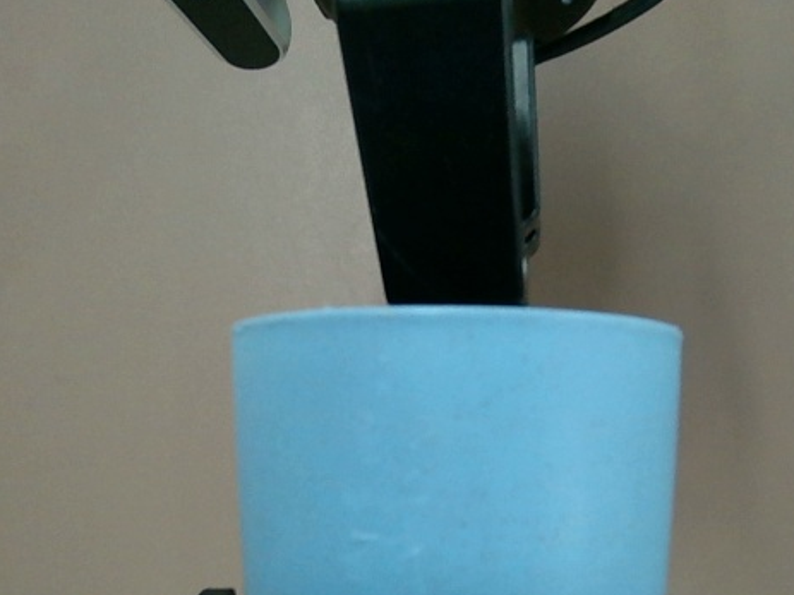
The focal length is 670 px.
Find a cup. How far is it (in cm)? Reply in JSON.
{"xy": [457, 472], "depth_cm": 9.0}
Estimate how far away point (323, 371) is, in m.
0.09
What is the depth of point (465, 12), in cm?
12.7
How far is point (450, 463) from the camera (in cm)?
9.0
